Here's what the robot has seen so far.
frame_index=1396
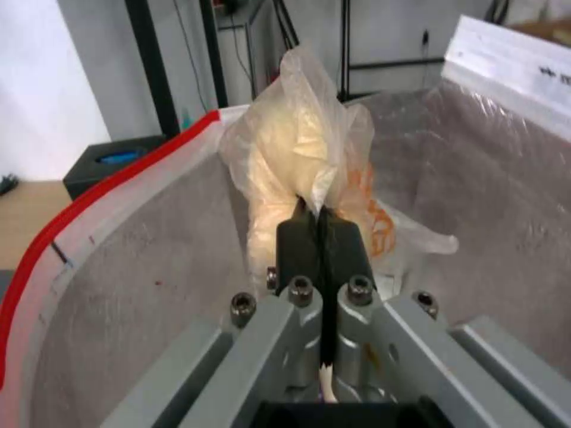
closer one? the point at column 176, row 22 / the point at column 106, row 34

The point at column 106, row 34

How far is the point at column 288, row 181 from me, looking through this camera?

Around 14.1 centimetres

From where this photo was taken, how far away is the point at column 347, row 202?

Around 14.6 centimetres

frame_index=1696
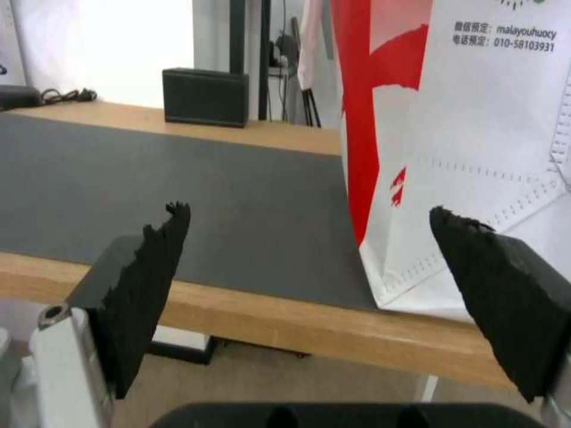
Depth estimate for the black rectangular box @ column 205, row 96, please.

Around 72.4 centimetres

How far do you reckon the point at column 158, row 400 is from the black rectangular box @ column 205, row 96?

Around 90.6 centimetres

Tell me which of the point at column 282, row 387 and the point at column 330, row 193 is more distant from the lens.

The point at column 282, row 387

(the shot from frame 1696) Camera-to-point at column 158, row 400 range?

Around 111.9 centimetres

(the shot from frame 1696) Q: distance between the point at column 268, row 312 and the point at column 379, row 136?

Around 14.0 centimetres

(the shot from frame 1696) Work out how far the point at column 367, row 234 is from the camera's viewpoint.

Around 23.8 centimetres

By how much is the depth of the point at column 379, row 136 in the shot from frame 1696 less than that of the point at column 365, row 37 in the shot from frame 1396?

246.2 centimetres

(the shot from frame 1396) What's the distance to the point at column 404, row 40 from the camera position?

Around 265.4 centimetres

